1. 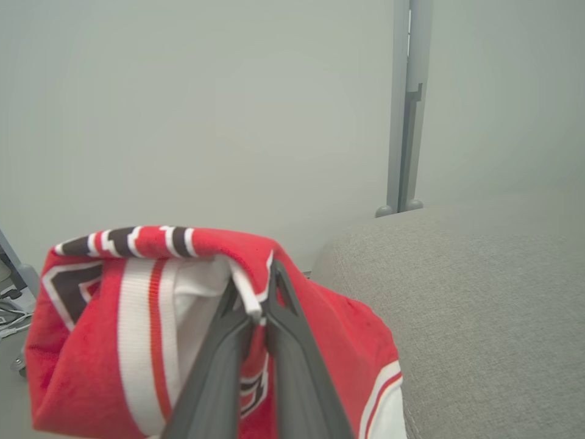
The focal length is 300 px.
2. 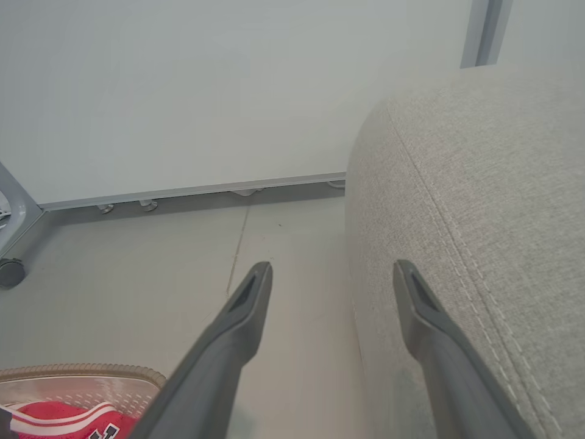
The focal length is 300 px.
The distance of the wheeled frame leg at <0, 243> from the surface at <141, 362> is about 44.2 cm.
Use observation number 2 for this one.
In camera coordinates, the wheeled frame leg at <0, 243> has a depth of 67.0 cm.
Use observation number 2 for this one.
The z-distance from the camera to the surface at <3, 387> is 33.8 cm.
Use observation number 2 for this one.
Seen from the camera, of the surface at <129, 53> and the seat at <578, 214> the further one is the surface at <129, 53>.
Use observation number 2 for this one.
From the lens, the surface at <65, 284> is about 65.9 cm away.
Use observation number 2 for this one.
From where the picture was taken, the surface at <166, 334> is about 52.5 cm away.
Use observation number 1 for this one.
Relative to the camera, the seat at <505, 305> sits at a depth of 28.0 cm.
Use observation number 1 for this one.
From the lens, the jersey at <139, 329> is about 8.0 cm away.
